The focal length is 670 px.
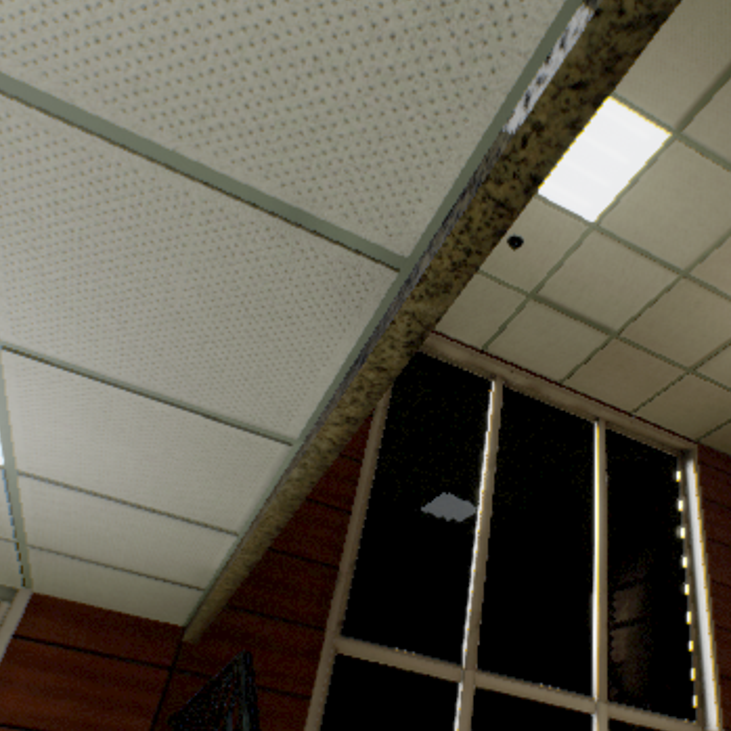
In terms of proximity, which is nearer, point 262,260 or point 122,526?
point 262,260

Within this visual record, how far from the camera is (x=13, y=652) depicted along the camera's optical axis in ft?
14.5

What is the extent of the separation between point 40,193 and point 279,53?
0.74 metres

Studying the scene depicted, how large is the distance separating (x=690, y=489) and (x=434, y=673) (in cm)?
399

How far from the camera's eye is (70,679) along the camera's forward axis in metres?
4.42

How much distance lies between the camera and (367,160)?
1.45 meters

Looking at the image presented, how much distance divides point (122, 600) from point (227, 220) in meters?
3.56

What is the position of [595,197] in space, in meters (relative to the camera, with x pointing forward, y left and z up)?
(5.44, -1.92, 1.36)

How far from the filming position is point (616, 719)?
18.4ft

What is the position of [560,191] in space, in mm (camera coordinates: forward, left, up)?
(5476, -1627, 1401)

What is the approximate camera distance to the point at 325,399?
220 cm

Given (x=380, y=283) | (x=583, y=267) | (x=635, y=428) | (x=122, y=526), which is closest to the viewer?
(x=380, y=283)

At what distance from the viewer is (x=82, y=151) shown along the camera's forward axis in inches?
63.3

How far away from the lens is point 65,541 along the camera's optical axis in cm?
370

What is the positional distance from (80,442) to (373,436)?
3.61 m

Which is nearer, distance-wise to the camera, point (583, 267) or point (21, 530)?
point (21, 530)

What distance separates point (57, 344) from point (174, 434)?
513mm

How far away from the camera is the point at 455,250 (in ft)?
4.82

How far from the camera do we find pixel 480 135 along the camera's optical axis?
1.34 metres

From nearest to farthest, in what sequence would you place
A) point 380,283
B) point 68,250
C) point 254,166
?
point 254,166, point 380,283, point 68,250

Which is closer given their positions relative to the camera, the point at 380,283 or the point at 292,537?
the point at 380,283

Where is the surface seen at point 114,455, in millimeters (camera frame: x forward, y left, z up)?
(2779, 958, -372)

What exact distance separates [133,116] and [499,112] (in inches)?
29.4
